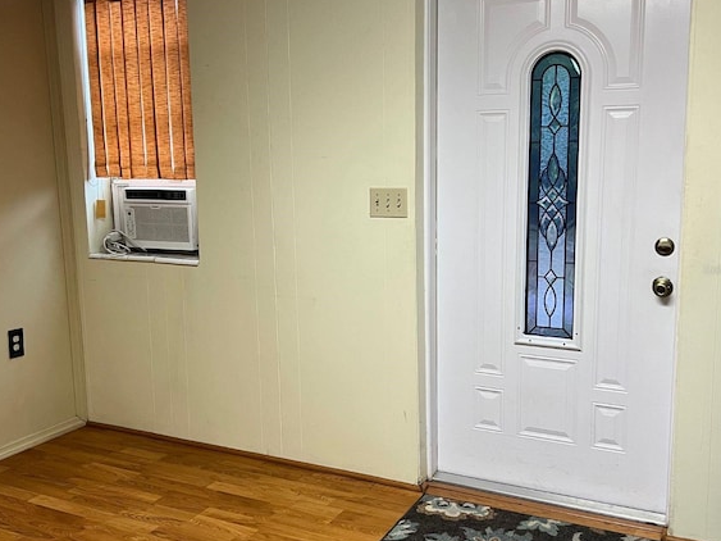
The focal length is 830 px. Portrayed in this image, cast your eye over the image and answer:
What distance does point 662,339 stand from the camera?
2.85 m

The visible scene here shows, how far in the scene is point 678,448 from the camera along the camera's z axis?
2756mm

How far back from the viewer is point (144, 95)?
363cm

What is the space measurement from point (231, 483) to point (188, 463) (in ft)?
0.99

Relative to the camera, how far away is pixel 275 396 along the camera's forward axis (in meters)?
3.49

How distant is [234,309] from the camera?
3499 mm

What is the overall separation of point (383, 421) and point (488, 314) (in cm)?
60

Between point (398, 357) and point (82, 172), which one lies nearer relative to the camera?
point (398, 357)

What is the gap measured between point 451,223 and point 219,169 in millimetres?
1000

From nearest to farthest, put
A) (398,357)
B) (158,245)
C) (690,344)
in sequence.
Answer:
(690,344), (398,357), (158,245)

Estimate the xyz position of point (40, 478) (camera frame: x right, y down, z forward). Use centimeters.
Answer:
(-133, 86, 340)

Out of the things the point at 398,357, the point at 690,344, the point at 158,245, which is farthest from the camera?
the point at 158,245

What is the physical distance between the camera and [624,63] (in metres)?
2.76

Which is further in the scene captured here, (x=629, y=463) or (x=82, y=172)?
(x=82, y=172)

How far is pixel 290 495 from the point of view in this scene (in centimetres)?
321

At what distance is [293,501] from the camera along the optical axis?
3162 mm

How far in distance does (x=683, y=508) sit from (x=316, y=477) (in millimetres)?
1389

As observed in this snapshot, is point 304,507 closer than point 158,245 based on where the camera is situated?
Yes

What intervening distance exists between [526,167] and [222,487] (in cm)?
172

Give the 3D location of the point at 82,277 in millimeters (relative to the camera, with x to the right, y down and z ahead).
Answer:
(-1304, 33, 3855)

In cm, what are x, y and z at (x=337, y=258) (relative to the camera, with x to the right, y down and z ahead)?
(-9, -5, 325)

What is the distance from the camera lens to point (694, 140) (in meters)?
2.59

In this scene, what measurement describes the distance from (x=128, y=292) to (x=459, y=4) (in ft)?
6.31
